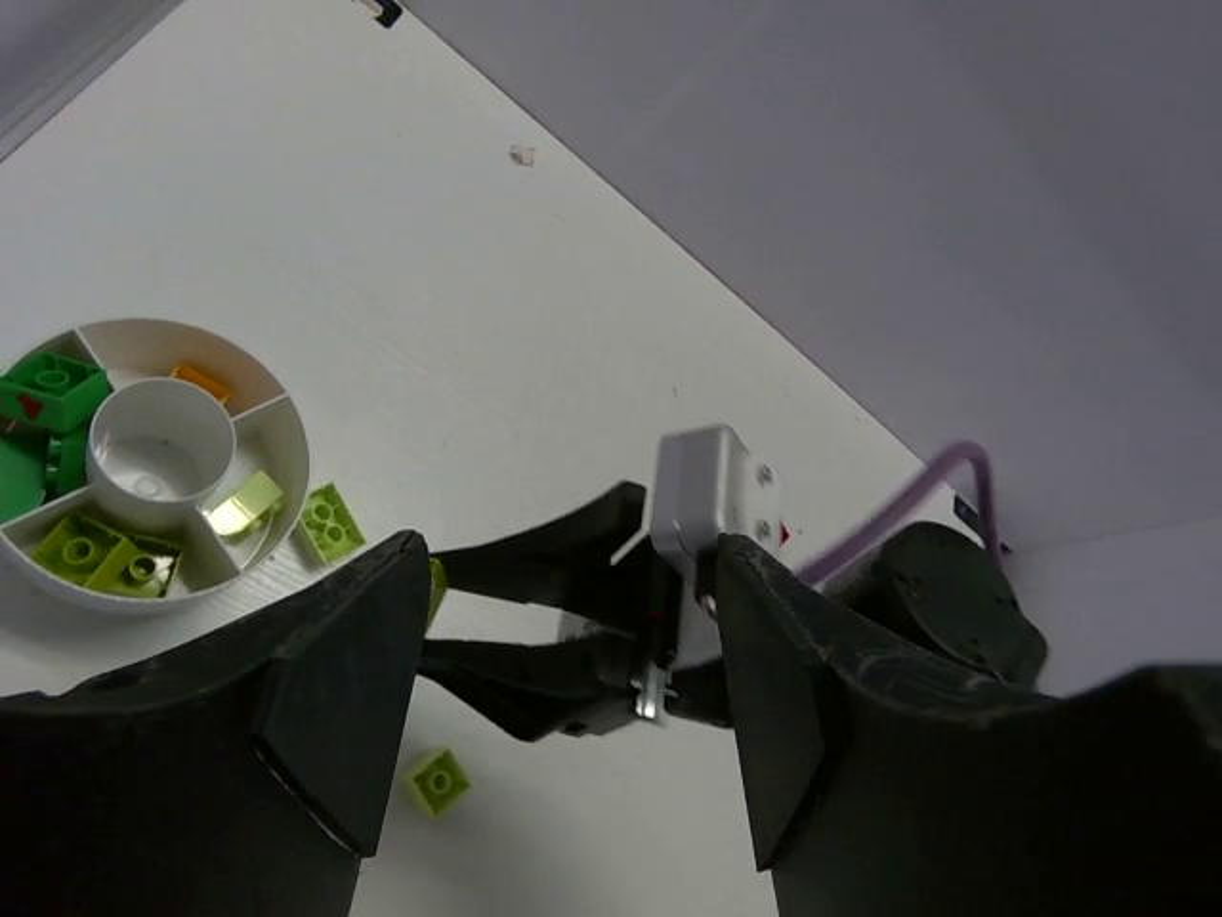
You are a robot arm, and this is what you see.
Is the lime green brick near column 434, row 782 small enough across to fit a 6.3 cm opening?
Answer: Yes.
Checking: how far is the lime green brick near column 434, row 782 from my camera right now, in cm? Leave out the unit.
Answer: 48.6
